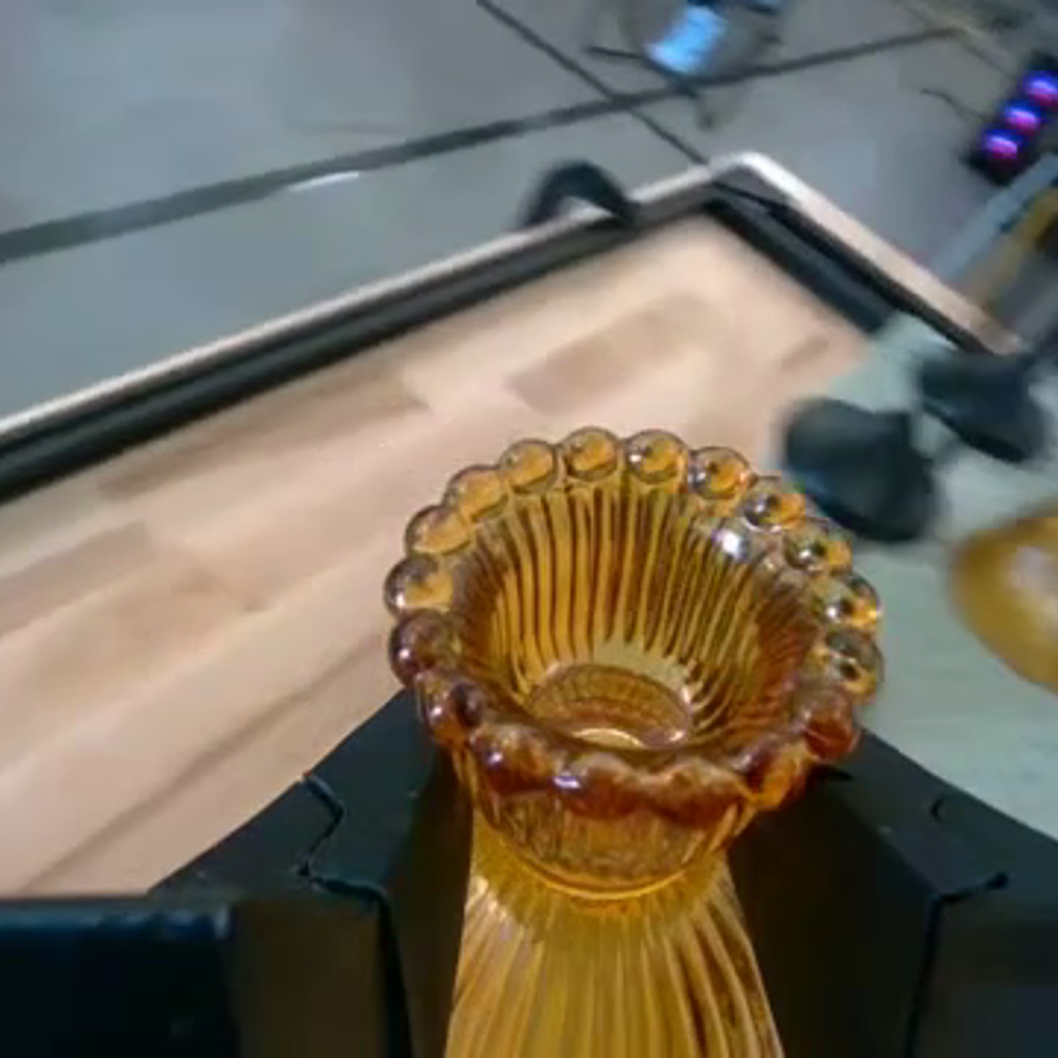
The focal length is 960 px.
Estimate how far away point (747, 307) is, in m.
0.70
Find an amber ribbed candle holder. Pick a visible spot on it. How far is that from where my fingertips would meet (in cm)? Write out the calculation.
Where the fingertips would meet: at (596, 705), depth ≈ 11.0 cm
Amber ribbed candle holder: at (633, 650), depth ≈ 10.1 cm
Ahead = object depth - fingertip depth = 10.1 - 11.0 = -0.9 cm
Right of the fingertips ≈ 0.3 cm
Down from the fingertips ≈ -0.7 cm
Distance = √(ahead² + right² + down²) = √((-0.9)² + 0.3² + (-0.7)²) = 1.2 cm
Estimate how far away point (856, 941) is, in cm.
7.0
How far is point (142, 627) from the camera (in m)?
0.37
